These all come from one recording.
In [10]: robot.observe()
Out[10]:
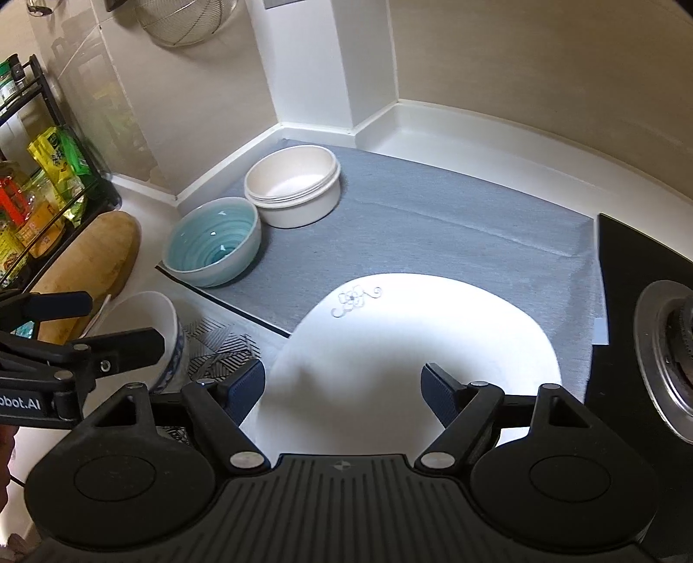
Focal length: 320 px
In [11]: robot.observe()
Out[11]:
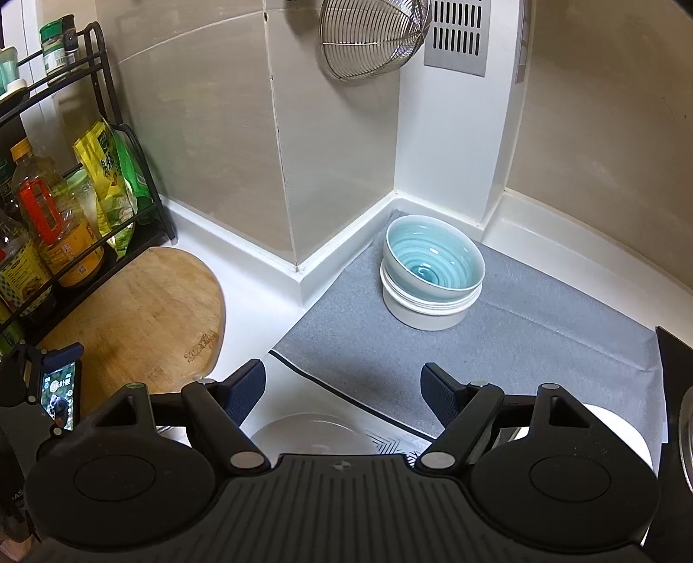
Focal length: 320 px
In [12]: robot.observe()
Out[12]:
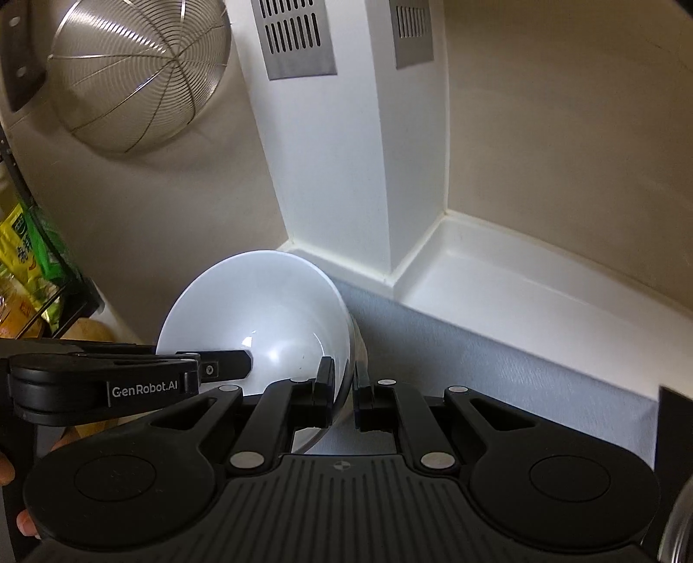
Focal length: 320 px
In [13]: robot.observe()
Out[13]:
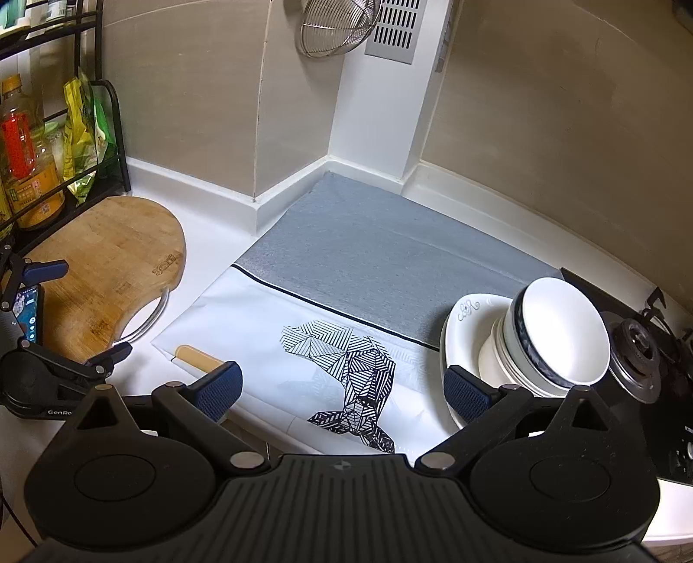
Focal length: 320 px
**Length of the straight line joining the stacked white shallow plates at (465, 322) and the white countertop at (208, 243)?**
About 0.347 metres.

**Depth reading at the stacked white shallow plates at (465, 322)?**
About 0.348 metres.

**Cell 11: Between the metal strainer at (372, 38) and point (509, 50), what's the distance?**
About 0.167 metres.

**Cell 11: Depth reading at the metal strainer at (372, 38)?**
About 0.242 metres.

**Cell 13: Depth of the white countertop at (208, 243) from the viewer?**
About 0.421 metres.

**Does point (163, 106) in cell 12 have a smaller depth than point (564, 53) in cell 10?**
Yes.

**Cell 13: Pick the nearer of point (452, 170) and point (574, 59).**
Point (574, 59).

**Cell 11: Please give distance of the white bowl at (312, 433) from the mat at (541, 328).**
About 0.315 metres.

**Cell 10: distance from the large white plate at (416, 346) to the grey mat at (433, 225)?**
About 0.172 metres.

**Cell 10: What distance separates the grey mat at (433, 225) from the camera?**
About 0.363 metres.

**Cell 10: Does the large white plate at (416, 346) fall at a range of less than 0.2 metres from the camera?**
No.

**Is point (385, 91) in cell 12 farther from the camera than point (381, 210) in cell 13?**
No.

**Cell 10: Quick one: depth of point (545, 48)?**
About 0.295 metres.

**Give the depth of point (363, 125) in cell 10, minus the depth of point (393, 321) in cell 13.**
0.073 metres.

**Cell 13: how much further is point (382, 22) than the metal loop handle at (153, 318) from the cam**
About 0.079 metres.

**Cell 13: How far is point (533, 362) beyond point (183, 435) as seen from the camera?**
About 0.173 metres.

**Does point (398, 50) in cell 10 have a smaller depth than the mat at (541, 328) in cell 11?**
No.

